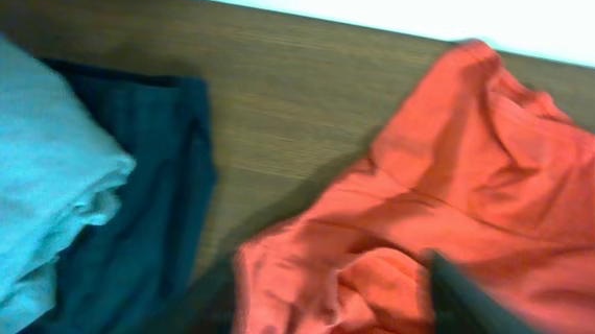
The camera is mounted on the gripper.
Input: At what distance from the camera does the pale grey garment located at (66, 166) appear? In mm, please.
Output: 204
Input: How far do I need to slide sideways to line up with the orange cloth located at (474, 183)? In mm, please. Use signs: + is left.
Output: -121
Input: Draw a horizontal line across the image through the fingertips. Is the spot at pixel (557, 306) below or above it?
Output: Below
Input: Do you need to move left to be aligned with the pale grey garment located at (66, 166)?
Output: Yes
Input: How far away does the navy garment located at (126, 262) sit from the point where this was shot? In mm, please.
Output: 236
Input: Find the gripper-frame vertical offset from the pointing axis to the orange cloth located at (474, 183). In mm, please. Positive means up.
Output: -85
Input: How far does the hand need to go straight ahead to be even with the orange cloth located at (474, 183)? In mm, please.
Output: 179
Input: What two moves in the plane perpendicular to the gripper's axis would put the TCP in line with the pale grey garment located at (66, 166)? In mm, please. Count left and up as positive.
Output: (163, -28)
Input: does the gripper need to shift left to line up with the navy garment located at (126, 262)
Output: Yes
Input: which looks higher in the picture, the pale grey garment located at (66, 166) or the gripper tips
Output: The pale grey garment located at (66, 166)
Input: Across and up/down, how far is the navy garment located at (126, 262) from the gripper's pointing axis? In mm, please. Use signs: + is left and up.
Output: (146, -104)
